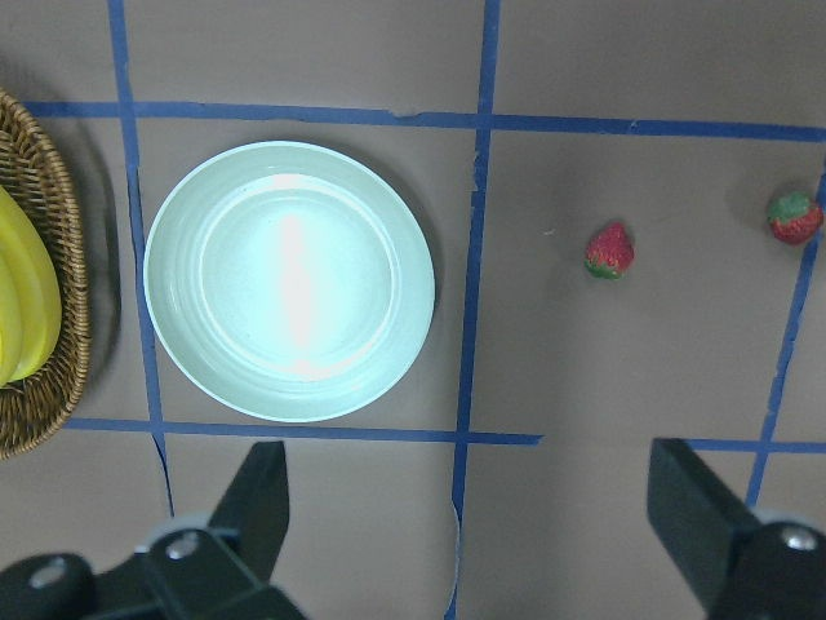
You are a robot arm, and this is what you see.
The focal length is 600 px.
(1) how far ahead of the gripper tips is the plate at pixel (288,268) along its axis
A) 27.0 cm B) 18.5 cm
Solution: A)
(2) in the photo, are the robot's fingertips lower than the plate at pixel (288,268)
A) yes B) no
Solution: A)
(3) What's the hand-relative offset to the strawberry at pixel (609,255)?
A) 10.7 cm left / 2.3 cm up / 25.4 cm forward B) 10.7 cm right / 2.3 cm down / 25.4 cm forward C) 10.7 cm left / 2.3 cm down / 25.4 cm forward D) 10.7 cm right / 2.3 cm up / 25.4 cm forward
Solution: D)
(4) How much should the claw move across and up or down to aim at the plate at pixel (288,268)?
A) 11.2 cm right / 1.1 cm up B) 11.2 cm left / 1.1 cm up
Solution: B)
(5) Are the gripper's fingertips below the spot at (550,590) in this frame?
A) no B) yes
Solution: A)
